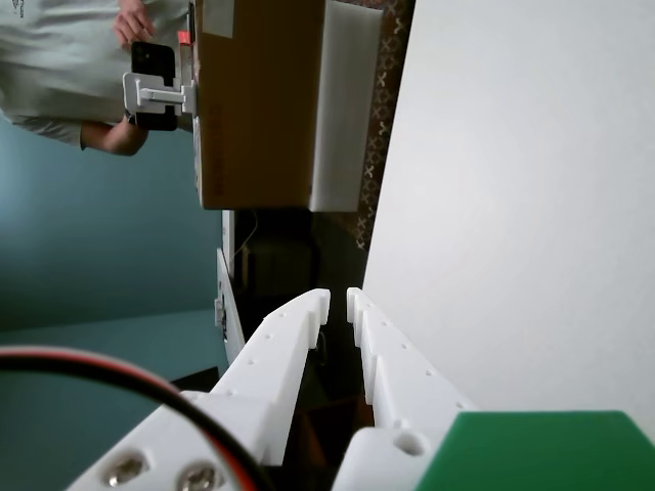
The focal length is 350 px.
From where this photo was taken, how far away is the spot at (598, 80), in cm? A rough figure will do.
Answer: 20 centimetres.
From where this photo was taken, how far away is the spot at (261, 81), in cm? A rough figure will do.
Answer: 67 centimetres.
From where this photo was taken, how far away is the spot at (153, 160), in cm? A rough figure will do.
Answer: 226 centimetres.
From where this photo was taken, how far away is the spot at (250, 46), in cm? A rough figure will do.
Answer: 64 centimetres.
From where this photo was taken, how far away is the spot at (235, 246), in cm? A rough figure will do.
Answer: 228 centimetres.
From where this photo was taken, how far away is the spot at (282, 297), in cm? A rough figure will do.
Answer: 238 centimetres.
